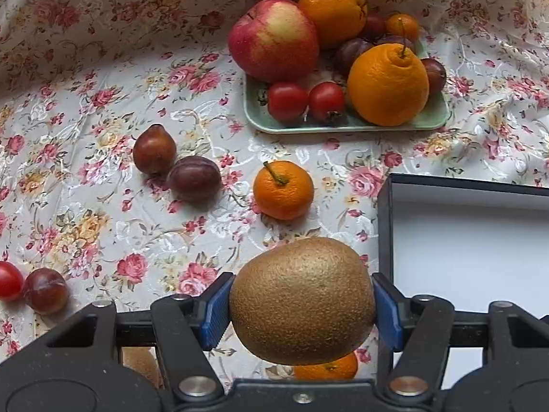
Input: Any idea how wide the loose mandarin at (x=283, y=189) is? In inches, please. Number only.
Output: 1.7
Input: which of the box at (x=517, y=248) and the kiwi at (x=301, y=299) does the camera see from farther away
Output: box
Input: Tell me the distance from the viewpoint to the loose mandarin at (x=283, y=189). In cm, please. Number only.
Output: 24.4
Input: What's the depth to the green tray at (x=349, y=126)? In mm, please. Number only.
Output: 292
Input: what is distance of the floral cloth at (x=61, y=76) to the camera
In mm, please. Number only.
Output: 316
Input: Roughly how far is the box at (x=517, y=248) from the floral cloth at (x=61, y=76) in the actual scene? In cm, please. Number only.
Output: 48.8
